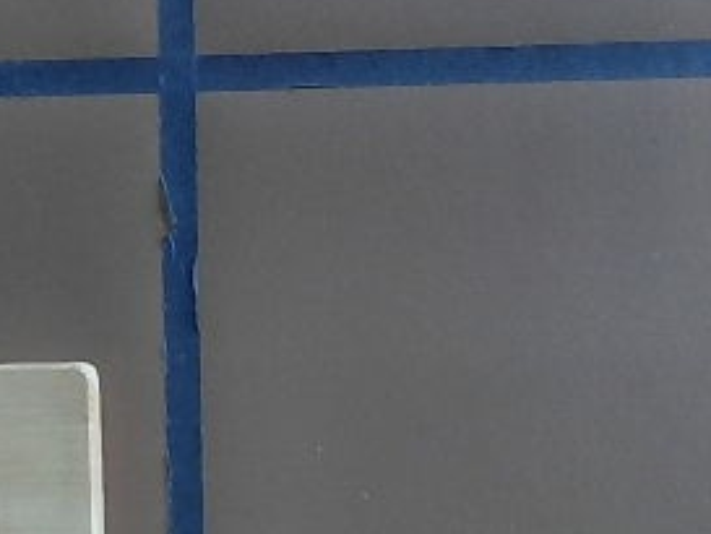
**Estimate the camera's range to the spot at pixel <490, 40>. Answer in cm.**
34.0 cm

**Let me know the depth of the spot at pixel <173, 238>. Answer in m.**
0.335 m

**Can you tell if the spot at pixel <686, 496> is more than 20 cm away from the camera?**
Yes

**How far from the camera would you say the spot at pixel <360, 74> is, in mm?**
338 mm

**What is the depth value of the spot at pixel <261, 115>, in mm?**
337 mm

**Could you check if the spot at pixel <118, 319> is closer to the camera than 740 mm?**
Yes

